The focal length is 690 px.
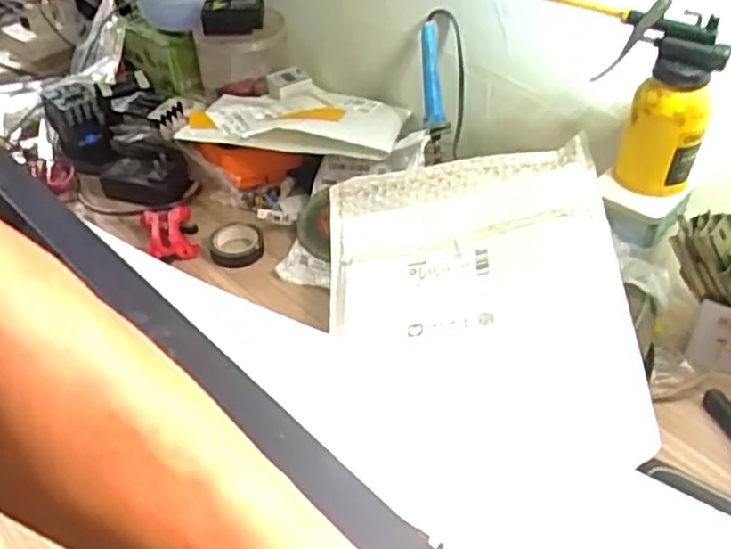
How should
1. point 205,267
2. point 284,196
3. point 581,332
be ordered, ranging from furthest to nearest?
point 284,196 → point 205,267 → point 581,332

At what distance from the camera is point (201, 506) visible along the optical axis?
0.24 m

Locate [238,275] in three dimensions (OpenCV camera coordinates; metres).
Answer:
(-0.127, 0.001, 0.691)

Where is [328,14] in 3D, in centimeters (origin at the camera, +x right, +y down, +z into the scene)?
(-4.4, -31.4, 83.7)

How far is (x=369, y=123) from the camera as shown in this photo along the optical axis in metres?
0.76

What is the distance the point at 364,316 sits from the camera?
0.55m

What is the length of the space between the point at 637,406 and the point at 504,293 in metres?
0.12

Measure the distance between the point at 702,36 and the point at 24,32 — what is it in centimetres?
93.2

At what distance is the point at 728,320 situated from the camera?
556 millimetres

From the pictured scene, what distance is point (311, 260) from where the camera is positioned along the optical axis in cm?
68.3

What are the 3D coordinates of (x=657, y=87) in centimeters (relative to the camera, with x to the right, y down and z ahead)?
(22.2, -14.2, 52.6)

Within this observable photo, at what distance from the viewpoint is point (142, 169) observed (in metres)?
0.76

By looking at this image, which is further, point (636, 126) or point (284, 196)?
point (284, 196)

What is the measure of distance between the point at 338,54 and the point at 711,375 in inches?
21.64

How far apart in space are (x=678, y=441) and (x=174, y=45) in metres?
0.75

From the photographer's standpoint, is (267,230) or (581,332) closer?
(581,332)

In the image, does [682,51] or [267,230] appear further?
[267,230]

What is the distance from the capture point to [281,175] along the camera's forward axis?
76.3cm

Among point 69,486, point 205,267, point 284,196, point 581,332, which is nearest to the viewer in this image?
point 69,486

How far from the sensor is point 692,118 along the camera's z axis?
1.730ft

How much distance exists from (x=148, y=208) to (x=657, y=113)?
507mm

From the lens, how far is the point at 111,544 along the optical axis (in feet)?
0.79
